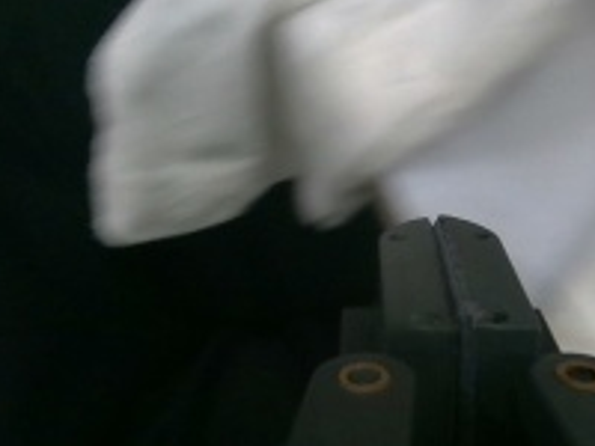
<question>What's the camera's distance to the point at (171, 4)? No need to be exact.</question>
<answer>About 14 centimeters.</answer>
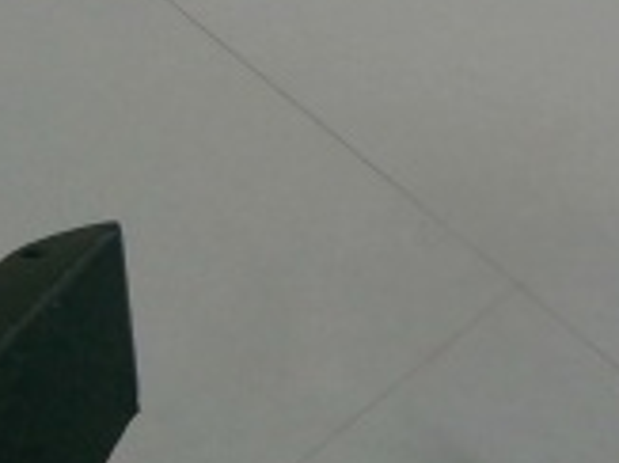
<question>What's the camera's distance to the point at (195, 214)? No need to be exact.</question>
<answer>About 19 centimeters.</answer>
